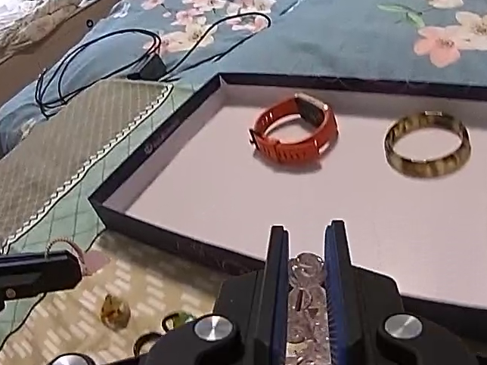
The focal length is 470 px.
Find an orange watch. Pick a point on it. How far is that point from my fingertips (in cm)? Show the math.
Where the fingertips would meet: pixel (306, 254), depth: about 12.9 cm
Orange watch: pixel (285, 153), depth: about 34.7 cm
Ahead = object depth - fingertip depth = 34.7 - 12.9 = 21.8 cm
Right of the fingertips: about -1.4 cm
Down from the fingertips: about -1.6 cm
Total distance = sqrt(ahead^2 + right^2 + down^2) = sqrt(21.8^2 + (-1.4)^2 + (-1.6)^2) = 21.9 cm
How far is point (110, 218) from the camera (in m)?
0.32
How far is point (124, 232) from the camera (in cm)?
32.4
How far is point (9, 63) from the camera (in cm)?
188.2
